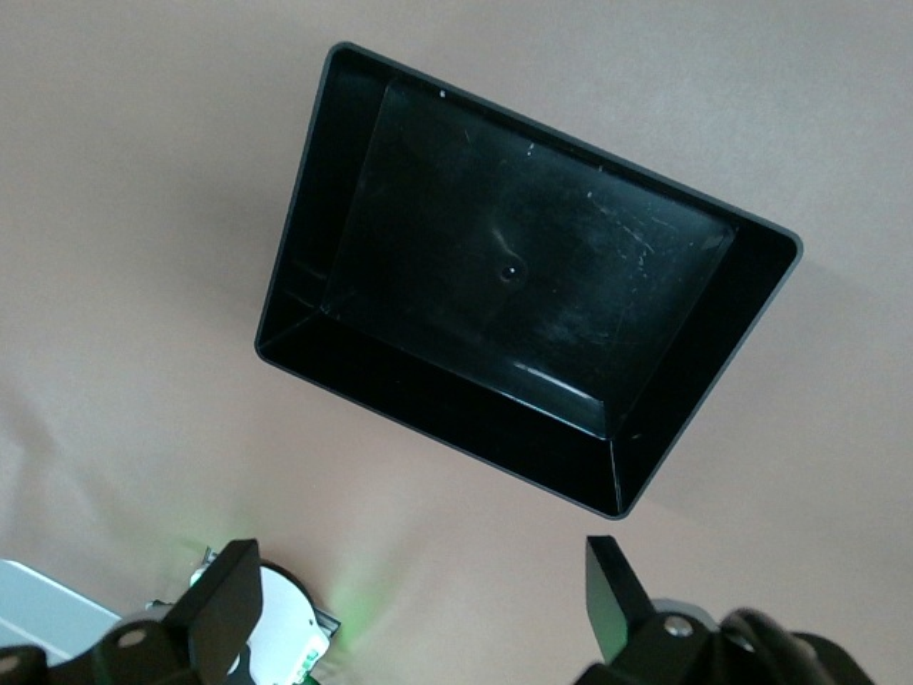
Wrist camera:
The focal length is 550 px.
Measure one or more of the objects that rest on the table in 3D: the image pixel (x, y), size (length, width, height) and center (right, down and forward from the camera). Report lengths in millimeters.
- black plastic tray: [551, 308]; [325, 242, 87]; [35, -43, 438] mm

